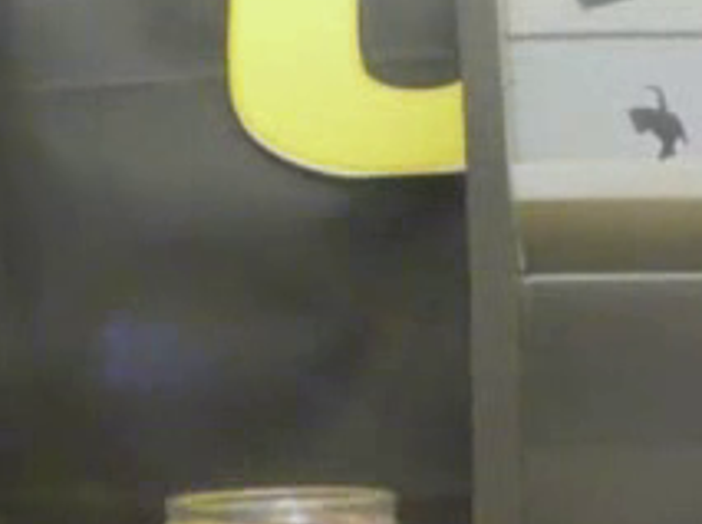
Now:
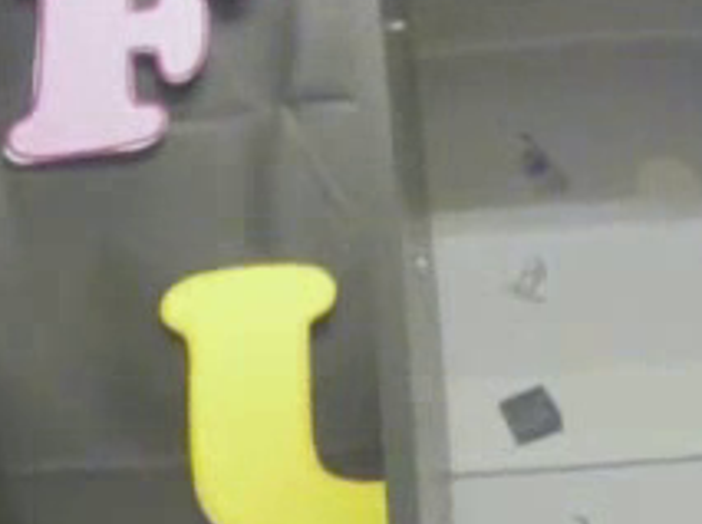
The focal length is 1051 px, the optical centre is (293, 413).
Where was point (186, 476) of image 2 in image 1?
[223, 86]
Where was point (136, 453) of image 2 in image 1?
[171, 67]
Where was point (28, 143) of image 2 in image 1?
out of view
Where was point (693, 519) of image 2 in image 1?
out of view
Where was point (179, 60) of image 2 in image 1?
out of view
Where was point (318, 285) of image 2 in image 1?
out of view
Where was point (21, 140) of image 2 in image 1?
out of view
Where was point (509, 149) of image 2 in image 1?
out of view
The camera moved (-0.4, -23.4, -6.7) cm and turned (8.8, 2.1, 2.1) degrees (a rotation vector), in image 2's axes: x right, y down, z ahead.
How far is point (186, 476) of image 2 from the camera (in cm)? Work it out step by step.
In image 1: (223, 86)
Lens distortion: too large to triangulate
Estimated depth ≈ 98.1 cm
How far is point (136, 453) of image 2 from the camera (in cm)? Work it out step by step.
In image 1: (171, 67)
Lens distortion: too large to triangulate
Estimated depth ≈ 99.4 cm
